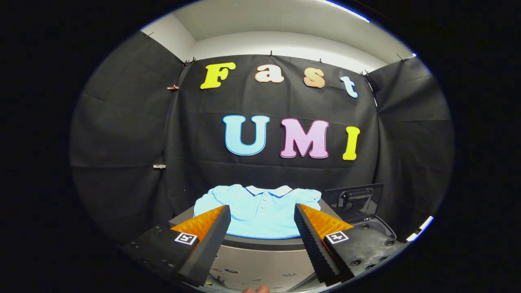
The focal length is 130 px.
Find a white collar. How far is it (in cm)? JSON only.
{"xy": [283, 190], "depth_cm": 42.3}
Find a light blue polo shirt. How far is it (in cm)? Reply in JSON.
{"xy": [261, 206], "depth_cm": 32.2}
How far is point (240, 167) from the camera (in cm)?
92.3
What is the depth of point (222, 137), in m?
0.913
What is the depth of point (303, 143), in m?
0.923
